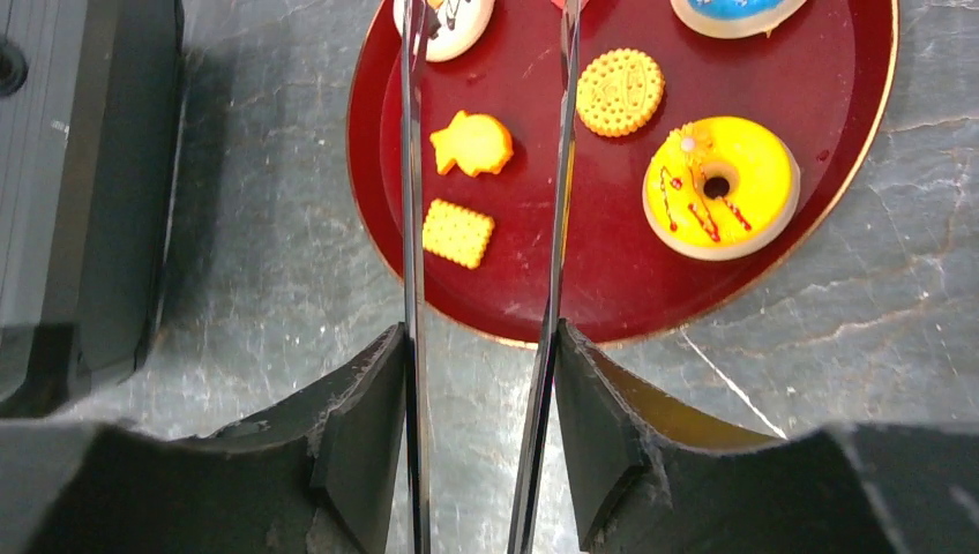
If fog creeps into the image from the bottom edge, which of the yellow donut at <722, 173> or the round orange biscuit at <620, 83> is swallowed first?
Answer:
The yellow donut
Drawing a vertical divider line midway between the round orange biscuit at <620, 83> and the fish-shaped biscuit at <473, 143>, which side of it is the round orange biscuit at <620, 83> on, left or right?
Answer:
Right
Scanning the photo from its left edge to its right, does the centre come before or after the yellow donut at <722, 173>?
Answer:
Before
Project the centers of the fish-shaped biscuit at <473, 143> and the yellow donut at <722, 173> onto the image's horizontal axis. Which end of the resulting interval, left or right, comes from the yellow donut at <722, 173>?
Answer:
Right
